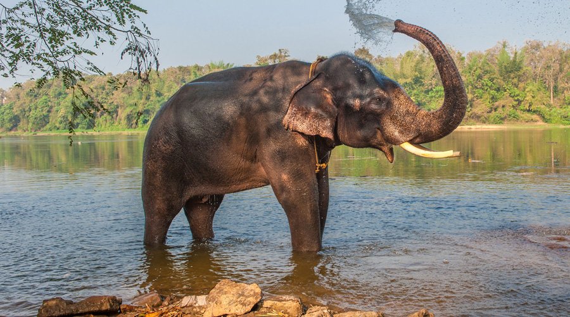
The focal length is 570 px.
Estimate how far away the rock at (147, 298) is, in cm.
471.9
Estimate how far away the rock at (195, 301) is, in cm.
455.1
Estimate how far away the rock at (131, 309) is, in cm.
462.5
